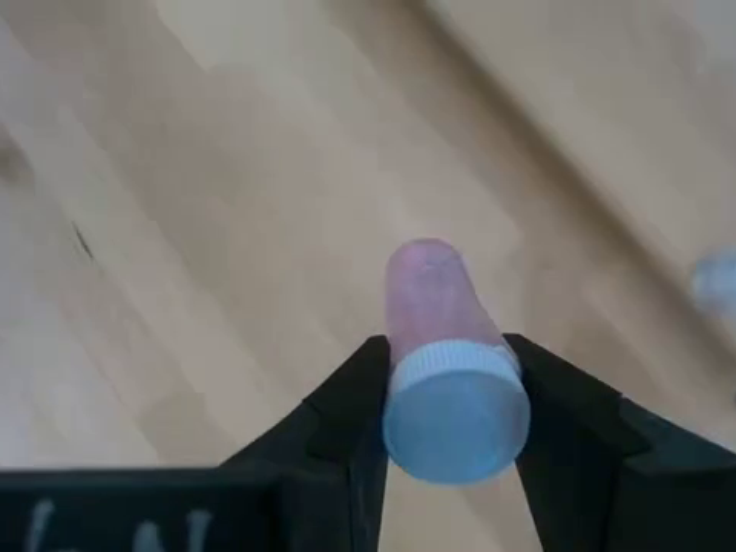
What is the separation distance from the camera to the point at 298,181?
34.3 centimetres

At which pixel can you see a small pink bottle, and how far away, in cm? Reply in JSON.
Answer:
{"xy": [433, 331], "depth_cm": 9.1}

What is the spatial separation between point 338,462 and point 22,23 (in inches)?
18.60

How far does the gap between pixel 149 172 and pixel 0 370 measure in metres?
0.174

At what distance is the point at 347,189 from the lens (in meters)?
0.336

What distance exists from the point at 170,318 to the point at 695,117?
346 millimetres

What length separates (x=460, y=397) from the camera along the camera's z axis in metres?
0.080

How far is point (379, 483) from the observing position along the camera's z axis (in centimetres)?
8.5

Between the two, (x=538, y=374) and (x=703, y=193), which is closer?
(x=538, y=374)

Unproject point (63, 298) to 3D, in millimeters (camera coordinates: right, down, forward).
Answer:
(-213, 16, 363)

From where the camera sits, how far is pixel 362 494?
6.8 centimetres

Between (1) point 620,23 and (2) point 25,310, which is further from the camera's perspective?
(2) point 25,310

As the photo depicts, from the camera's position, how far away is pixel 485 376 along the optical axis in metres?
0.079

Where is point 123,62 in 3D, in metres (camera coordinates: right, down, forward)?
(-0.179, -0.157, 0.375)

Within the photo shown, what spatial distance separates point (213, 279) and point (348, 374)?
28.2 centimetres

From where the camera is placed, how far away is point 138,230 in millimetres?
359

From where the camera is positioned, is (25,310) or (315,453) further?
(25,310)

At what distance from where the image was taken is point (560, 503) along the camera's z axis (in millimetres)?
74
